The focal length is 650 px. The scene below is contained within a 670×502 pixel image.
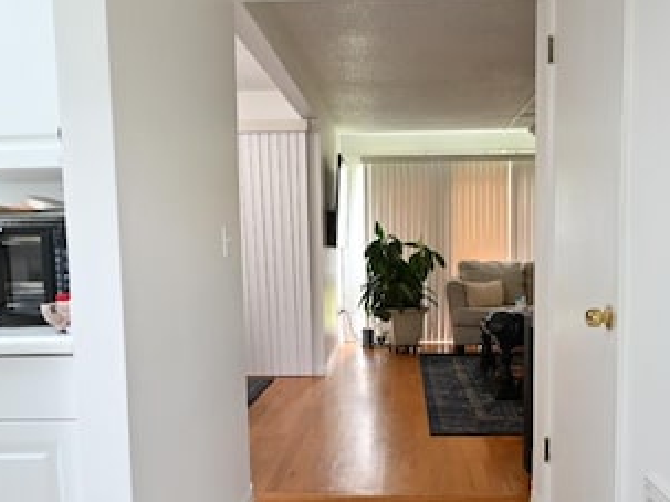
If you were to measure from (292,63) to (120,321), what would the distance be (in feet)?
9.67

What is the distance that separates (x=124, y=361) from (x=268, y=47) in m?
2.39

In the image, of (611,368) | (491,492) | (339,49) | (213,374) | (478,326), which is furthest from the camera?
(478,326)

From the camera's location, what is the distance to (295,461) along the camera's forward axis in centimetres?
317

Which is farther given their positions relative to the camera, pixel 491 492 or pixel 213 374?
pixel 491 492

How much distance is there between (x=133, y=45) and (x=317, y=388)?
3556 millimetres

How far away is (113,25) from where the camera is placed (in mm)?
1544

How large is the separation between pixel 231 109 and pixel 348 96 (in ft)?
9.48

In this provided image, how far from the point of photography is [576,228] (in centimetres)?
194

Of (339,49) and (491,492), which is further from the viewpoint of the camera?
(339,49)

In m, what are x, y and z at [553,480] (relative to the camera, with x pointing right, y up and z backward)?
(0.79, -0.83, -2.20)

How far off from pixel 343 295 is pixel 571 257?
5.44 metres

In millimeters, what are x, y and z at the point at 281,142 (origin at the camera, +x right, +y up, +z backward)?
(-403, 829, -5289)

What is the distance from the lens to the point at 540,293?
2413 millimetres

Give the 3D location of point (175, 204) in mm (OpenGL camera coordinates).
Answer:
(-448, 122, -1902)

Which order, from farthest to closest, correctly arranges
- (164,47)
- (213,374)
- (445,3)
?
(445,3) > (213,374) > (164,47)

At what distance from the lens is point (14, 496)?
5.13 ft

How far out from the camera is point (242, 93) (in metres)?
5.33

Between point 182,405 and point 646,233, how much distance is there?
4.36ft

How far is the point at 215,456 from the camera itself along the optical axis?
7.21 feet

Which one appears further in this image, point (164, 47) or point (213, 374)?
point (213, 374)

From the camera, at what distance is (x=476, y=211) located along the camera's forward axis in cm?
718

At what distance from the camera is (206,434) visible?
2.11 metres
